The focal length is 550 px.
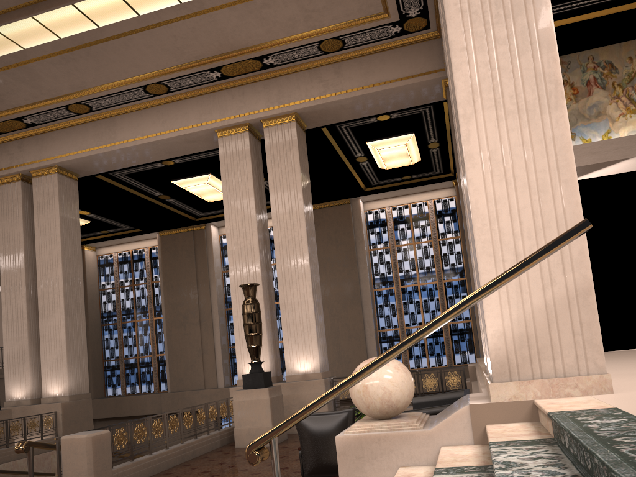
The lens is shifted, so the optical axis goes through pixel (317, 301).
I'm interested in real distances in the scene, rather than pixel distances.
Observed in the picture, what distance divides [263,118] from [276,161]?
36.8 inches

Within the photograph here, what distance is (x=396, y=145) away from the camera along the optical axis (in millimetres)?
13365

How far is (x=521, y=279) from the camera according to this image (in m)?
3.66

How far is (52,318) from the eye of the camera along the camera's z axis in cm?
1236

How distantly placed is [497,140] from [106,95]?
395 inches

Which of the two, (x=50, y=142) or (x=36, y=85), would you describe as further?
(x=50, y=142)

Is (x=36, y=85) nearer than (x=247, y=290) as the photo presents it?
No

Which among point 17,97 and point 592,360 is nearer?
point 592,360

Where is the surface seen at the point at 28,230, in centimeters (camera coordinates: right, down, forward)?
(-684, -168, 1292)

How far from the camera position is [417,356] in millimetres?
17382

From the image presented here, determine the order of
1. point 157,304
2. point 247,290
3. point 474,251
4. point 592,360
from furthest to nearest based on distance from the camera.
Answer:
point 157,304, point 247,290, point 474,251, point 592,360

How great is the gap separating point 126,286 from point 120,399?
4193mm

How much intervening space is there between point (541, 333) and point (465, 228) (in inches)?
266

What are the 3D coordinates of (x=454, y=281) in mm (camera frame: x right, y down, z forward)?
(4314, -639, 17238)

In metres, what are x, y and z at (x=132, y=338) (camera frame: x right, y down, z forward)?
(-6.84, 1.36, 20.17)

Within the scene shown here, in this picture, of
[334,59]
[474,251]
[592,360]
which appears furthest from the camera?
[334,59]

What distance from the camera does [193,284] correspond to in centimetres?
1893

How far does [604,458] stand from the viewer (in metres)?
1.74

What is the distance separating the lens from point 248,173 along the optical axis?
11.3 metres

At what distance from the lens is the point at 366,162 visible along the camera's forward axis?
1488cm

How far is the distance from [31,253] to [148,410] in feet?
25.1

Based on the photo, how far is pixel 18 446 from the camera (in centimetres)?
591

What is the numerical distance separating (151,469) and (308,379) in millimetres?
3855
